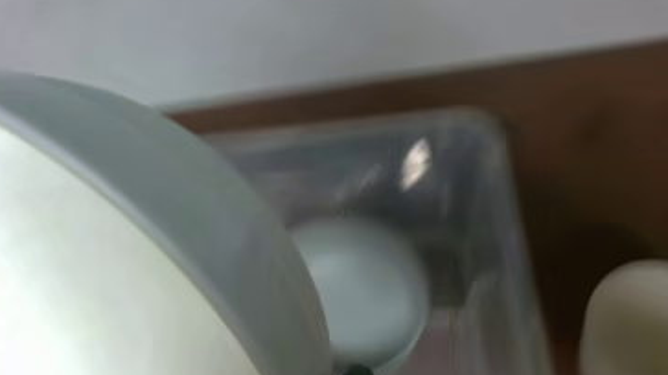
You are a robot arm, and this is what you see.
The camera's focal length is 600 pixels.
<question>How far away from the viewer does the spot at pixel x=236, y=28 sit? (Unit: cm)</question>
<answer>46.3 centimetres.</answer>
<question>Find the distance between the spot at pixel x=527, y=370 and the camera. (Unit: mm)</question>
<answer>302 millimetres.</answer>
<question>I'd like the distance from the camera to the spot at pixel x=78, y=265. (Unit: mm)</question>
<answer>119 millimetres.</answer>
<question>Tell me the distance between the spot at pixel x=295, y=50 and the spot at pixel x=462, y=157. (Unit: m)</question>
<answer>0.177 metres.</answer>
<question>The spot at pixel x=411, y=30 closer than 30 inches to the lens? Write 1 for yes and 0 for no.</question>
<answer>1</answer>
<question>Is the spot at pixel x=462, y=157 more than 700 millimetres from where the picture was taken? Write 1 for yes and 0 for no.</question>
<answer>0</answer>
